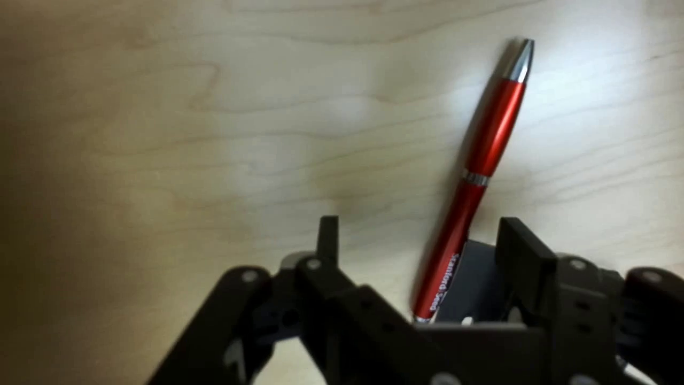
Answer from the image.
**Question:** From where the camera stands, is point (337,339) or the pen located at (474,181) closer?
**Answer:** point (337,339)

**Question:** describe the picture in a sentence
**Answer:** a black robot gripper is positioned above a pale wood surface where a red and silver pen lies next to a small black object.

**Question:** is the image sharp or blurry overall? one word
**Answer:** blurry

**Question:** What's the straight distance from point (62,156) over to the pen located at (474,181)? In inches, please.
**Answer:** approximately 7.4 inches

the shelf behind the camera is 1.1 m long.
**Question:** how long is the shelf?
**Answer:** 1.1 m long

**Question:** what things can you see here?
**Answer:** a red pen, a small black object and a black gripper over a light wooden surface.

